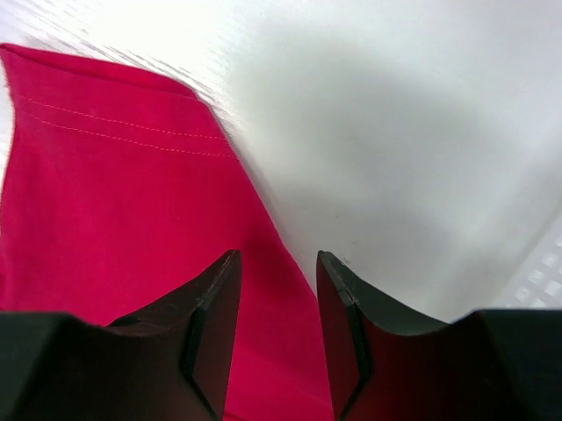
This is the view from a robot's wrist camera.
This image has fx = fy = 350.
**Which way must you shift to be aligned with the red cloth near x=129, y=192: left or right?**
Left

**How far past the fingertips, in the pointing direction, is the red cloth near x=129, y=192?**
Approximately 0.027 meters

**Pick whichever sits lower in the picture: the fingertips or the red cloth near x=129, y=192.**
The fingertips

